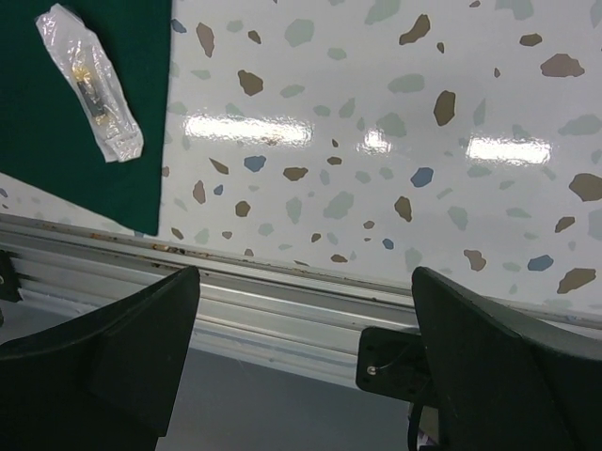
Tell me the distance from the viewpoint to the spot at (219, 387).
From the viewpoint of this photo, the spot at (219, 387) is 41.8 cm away.
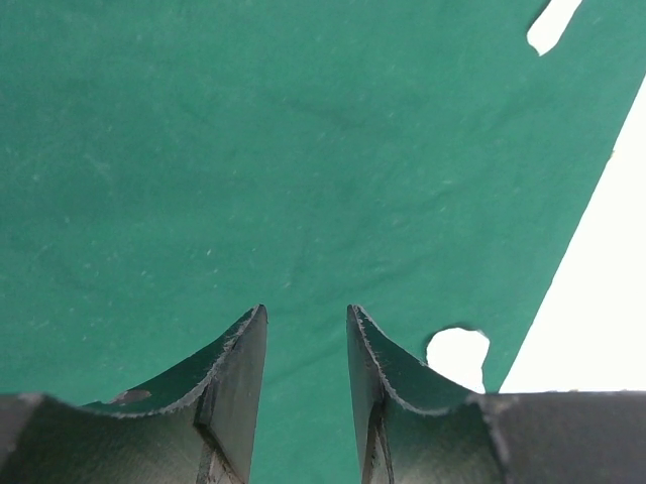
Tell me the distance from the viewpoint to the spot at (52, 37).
From the viewpoint of this photo, the spot at (52, 37) is 17.5 cm away.
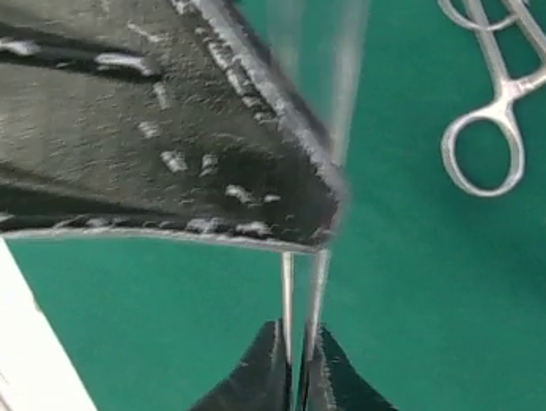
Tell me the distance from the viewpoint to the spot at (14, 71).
From the viewpoint of this photo, the spot at (14, 71) is 7.7 cm away.
